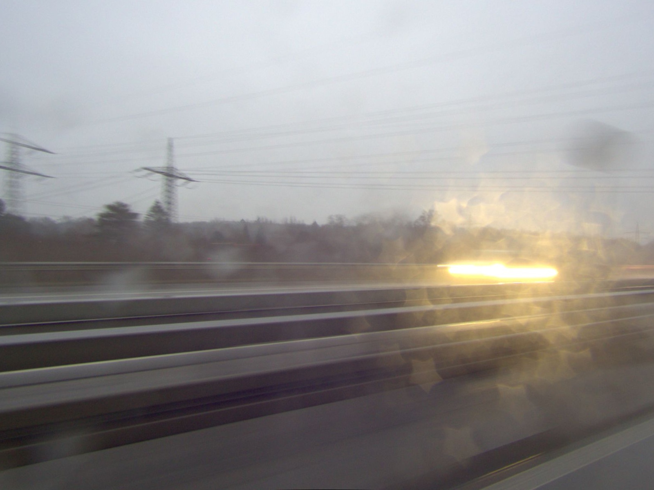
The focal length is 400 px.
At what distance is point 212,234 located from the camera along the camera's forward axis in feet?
67.7

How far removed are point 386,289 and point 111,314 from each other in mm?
3080

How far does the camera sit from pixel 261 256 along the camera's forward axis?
70.1 feet

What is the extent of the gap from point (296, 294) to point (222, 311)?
0.79m

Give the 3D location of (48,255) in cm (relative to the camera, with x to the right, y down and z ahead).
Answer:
(-1161, 40, 1676)

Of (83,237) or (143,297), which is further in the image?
(83,237)

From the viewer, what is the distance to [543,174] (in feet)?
19.6

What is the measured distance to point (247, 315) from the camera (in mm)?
4211

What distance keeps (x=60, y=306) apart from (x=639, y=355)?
702 cm

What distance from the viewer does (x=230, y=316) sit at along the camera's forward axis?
442 cm

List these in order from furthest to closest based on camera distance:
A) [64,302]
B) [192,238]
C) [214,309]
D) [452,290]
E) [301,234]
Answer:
[301,234] → [192,238] → [452,290] → [214,309] → [64,302]

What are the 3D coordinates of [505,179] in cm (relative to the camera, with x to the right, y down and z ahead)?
(281, -99, 636)

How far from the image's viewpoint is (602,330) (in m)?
4.92

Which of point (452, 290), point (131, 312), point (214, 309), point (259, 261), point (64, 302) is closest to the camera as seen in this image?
point (64, 302)

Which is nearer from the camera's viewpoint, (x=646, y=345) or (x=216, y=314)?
(x=216, y=314)

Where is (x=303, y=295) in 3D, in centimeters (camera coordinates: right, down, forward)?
(-26, 53, 442)

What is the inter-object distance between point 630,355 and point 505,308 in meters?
2.85

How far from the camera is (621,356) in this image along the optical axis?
558cm

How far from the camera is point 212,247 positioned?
66.7 ft

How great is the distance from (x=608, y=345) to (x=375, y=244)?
66.0ft

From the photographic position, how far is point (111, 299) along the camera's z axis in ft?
11.5

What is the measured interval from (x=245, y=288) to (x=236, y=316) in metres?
0.49

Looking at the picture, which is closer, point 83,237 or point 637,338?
point 637,338
